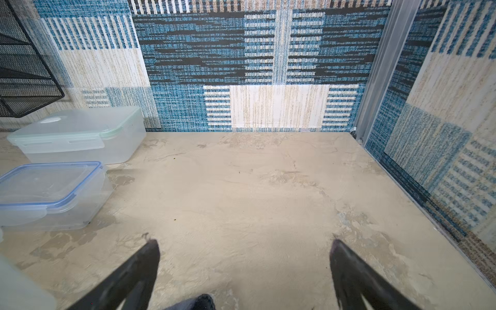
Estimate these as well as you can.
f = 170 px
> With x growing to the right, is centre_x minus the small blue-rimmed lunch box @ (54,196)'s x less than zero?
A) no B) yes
A) no
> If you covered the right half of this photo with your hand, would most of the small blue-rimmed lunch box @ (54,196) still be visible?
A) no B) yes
B) yes
